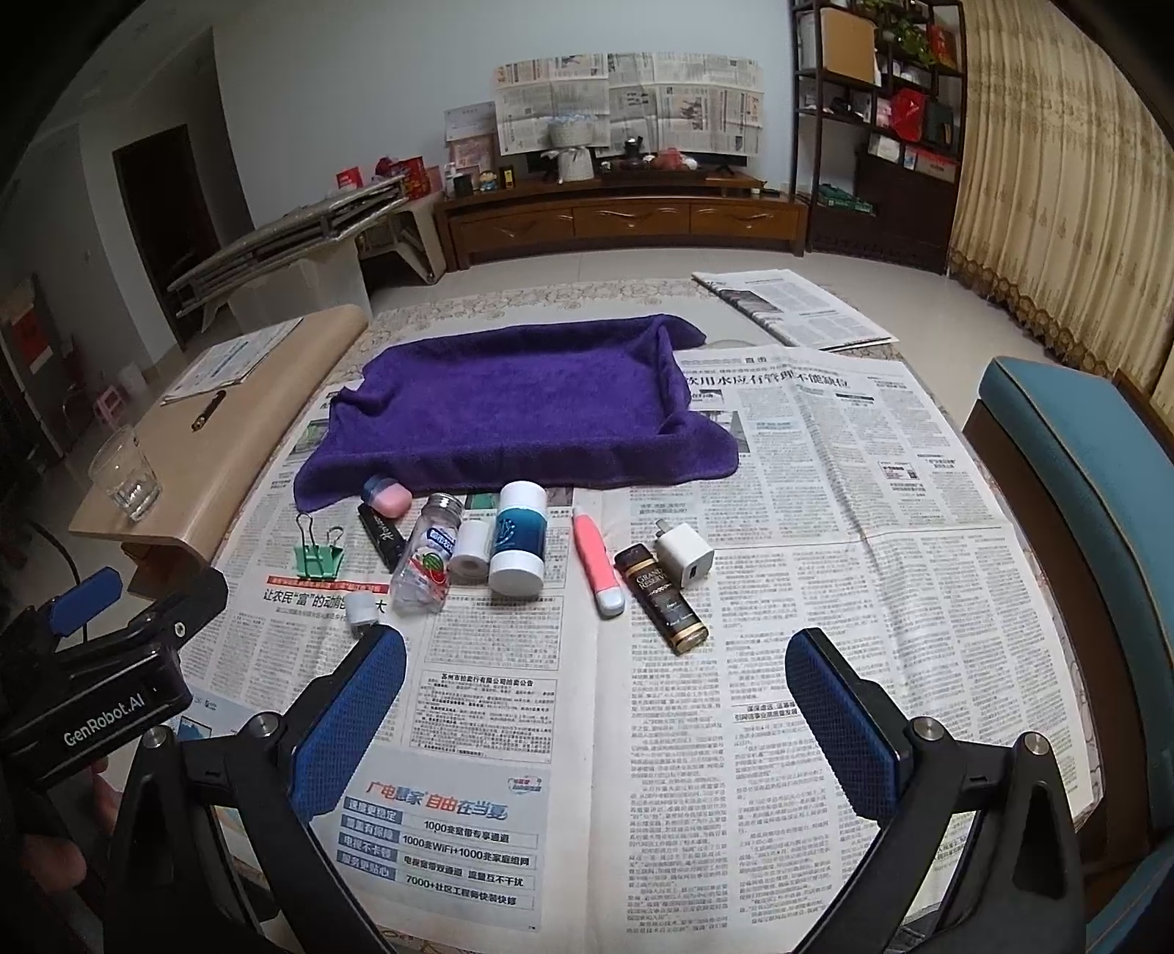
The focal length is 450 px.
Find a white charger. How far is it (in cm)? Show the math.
Pixel: (687, 558)
Opposite edges: (658, 529), (703, 576)
Apparent size = sqrt((703 - 658)**2 + (576 - 529)**2) = 65 px
True size ~ 4.3 cm
Distance from the camera = focal length * true size / apparent size = 450 * 4.3 / 65 = 29.8 cm
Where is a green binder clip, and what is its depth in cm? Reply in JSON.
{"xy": [315, 561], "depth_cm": 32.0}
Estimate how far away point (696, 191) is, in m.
1.78
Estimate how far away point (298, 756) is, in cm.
5.5
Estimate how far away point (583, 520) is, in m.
0.32
